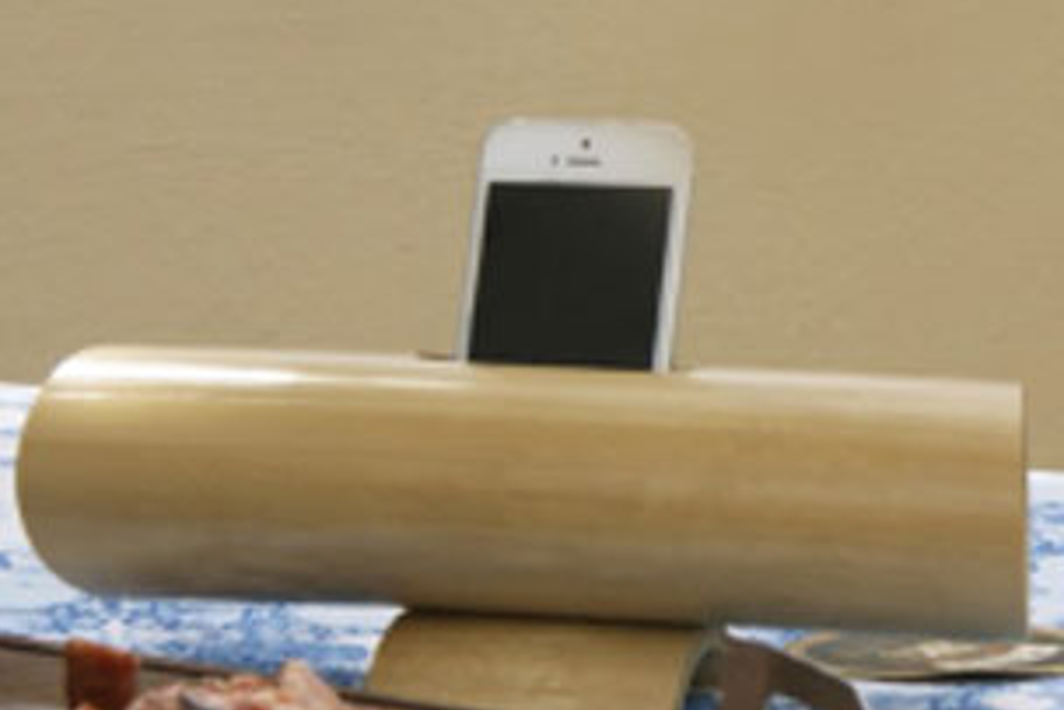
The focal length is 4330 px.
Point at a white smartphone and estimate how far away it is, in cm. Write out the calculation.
Pixel: (579, 243)
Endpoints: (537, 361), (621, 120)
Span in the image = √((621 − 537)² + (361 − 120)²) = 255 px
Actual span ≈ 7.6 cm
Distance from the camera = focal length × actual span / span in the image = 4330 × 7.6 / 255 = 129.1 cm
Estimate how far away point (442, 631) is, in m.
1.203
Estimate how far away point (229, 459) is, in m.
1.220
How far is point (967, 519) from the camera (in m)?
1.145
